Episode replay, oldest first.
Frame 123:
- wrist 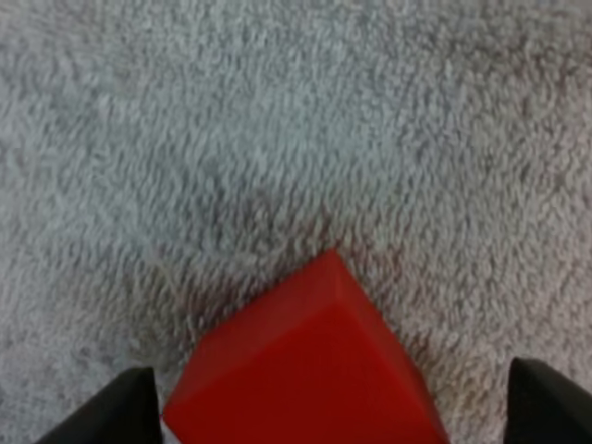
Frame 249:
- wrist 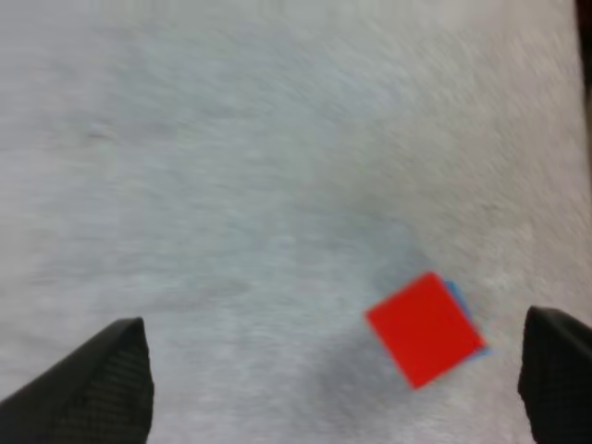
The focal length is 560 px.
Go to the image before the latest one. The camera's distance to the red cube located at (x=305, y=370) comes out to 9.8 cm.
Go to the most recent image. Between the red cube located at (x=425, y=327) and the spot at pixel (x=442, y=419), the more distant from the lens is the spot at pixel (x=442, y=419).
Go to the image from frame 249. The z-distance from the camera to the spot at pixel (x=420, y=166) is 31.5 cm.
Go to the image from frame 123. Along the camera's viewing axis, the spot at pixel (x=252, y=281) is 13.0 cm out.
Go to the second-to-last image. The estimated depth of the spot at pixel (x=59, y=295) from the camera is 13.2 cm.
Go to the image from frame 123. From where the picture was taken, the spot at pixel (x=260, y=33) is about 11.5 cm away.
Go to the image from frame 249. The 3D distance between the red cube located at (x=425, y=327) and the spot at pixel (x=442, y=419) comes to 8.7 cm.
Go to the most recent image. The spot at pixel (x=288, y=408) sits 30.7 cm from the camera.
